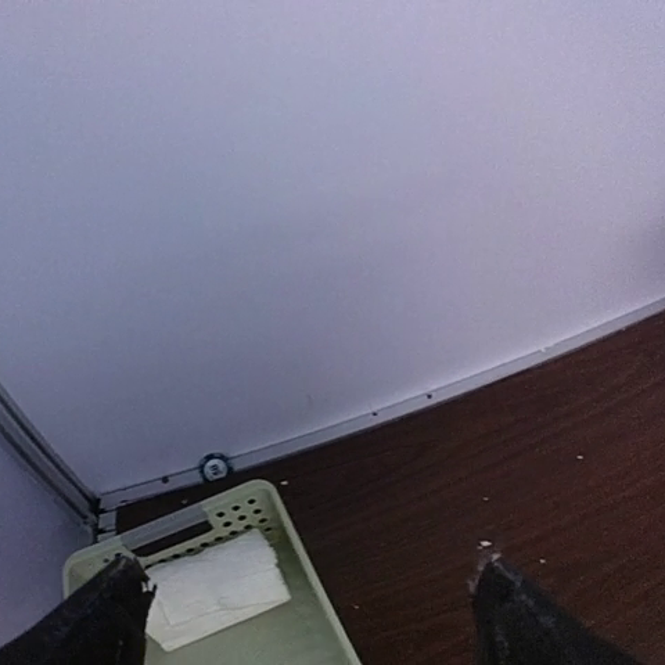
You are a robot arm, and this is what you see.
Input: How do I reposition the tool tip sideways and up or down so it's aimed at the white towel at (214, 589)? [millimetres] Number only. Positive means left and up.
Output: (+76, -235)
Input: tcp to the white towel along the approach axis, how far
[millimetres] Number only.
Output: 166
